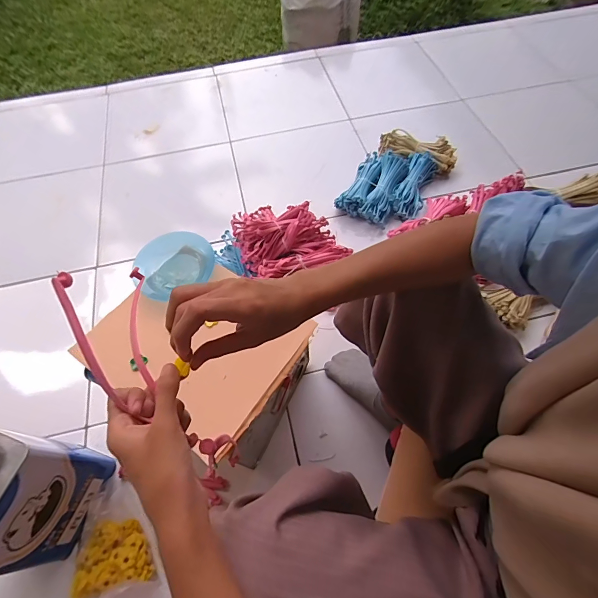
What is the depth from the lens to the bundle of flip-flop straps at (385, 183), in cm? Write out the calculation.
Edge pixels: (398, 154), (371, 223)
Physical size parallel to the image plane ≈ 19.6 cm
Size in pixels = √((398 − 371)² + (223 − 154)²) = 74 px
Focal length ≈ 350 px
Depth = focal length × physical size ÷ size in pixels = 350 × 19.6 ÷ 74 = 92.7 cm
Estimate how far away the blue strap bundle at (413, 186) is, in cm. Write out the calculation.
Edge pixels: (427, 152), (401, 220)
Physical size parallel to the image plane ≈ 19.6 cm
Size in pixels = √((427 − 401)² + (220 − 152)²) = 73 px
Depth = focal length × physical size ÷ size in pixels = 350 × 19.6 ÷ 73 = 94.0 cm
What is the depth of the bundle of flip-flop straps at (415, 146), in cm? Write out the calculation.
Edge pixels: (381, 134), (456, 162)
Physical size parallel to the image plane ≈ 23.0 cm
Size in pixels = √((456 − 381)² + (162 − 134)²) = 80 px
Depth = focal length × physical size ÷ size in pixels = 350 × 23.0 ÷ 80 = 100.6 cm
